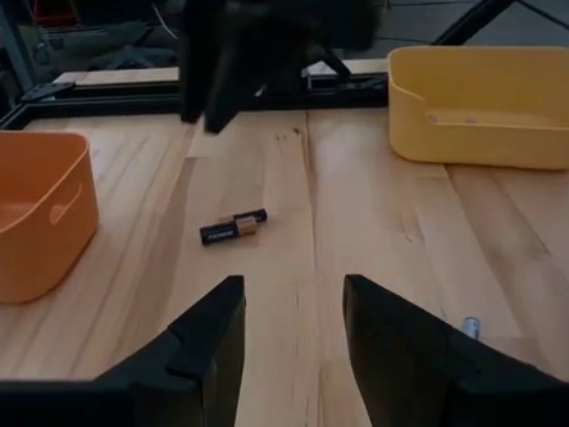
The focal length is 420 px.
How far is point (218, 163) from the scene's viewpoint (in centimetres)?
45.7

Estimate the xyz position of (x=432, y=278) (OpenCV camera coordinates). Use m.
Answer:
(0.110, 0.049, 0.319)

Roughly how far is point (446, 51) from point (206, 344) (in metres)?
0.52

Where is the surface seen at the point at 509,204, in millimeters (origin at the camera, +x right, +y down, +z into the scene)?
(202, -8, 388)

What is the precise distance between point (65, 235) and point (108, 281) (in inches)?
1.93

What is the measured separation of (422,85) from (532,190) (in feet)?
0.61

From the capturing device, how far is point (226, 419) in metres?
0.08

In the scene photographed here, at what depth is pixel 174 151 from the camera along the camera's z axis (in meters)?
0.48

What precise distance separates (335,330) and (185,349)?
231mm

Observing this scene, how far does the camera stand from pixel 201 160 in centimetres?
46.1

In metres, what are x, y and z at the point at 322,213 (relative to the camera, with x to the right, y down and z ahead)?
(0.034, 0.000, 0.383)

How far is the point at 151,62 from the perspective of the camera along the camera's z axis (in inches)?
122.15

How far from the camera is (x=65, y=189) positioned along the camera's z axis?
0.999 feet

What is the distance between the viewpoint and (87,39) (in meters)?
3.34

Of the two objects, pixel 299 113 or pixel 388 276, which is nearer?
pixel 388 276

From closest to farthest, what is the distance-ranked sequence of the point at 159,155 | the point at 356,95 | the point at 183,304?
the point at 183,304 < the point at 159,155 < the point at 356,95

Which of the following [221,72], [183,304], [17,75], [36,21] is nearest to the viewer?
[221,72]

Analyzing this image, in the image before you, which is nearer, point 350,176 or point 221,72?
point 221,72

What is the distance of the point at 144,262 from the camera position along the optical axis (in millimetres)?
337

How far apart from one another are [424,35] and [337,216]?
3.32 m

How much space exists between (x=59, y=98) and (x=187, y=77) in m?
0.41

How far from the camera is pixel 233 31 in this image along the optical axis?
9.26 inches

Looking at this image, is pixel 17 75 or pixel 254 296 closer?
pixel 254 296
